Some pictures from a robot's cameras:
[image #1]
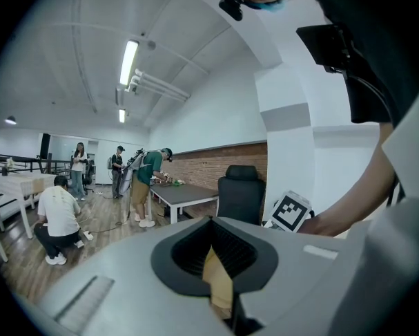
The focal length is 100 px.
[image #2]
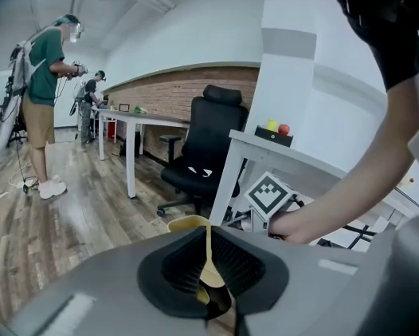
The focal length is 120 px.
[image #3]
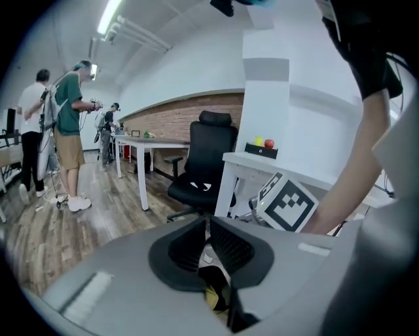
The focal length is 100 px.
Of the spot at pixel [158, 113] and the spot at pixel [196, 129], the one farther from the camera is the spot at pixel [158, 113].
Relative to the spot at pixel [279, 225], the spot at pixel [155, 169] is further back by 1.98 m.
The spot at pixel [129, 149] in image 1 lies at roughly 4.38 m from the camera.
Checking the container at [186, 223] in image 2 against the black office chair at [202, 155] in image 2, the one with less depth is the container.
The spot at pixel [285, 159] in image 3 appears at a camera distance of 0.84 m.
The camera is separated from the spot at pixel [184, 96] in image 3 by 1.27 m.
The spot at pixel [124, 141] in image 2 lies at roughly 2.00 m from the camera.
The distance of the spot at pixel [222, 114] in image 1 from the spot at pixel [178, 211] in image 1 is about 2.20 m.
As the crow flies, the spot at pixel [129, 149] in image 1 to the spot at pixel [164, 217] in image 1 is 4.30 m.
